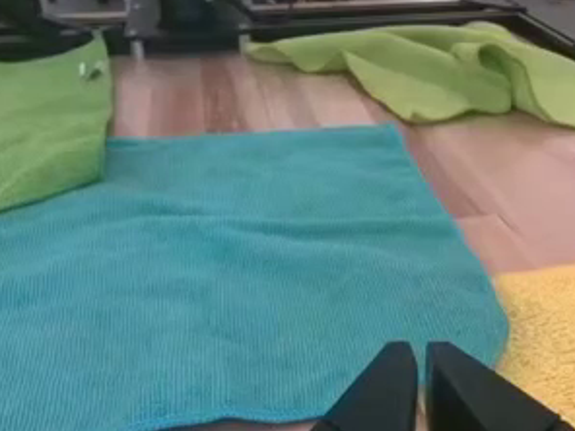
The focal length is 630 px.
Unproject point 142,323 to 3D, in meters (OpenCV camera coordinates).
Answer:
(-0.068, 0.052, 0.308)

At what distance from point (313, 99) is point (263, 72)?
85 mm

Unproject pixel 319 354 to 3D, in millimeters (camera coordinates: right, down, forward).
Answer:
(15, 63, 282)

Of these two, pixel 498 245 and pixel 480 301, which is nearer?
pixel 480 301

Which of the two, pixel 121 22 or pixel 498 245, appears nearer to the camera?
pixel 498 245

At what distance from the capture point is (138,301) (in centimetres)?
32.2

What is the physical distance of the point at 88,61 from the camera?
62.5 cm

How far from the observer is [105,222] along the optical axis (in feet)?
1.279

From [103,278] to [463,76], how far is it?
0.347 metres

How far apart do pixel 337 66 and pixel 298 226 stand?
11.14 inches

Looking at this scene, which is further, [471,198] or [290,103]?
[290,103]

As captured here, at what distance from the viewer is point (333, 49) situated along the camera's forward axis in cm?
60.8

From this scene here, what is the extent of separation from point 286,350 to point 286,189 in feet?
0.501

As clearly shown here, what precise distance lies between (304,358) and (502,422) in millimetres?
215

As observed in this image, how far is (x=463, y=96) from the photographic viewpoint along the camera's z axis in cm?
52.6

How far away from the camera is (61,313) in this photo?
0.317m

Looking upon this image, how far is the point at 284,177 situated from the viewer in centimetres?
43.0

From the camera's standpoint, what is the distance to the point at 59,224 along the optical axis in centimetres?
38.9

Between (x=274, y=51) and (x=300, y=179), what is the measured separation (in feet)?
0.812

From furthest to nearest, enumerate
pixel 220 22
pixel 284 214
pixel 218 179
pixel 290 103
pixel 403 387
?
pixel 220 22
pixel 290 103
pixel 218 179
pixel 284 214
pixel 403 387

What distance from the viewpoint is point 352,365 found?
27.4cm

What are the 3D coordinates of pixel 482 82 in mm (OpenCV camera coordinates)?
(164, -111, 519)

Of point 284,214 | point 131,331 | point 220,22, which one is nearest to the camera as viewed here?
point 131,331
